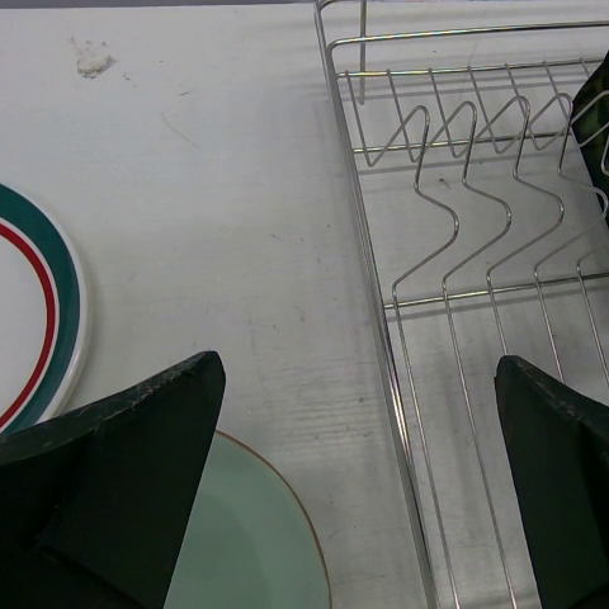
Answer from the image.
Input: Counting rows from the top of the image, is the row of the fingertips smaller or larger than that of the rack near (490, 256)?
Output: larger
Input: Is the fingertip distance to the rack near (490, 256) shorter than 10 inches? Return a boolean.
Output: true
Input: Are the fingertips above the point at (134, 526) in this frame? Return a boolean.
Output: true
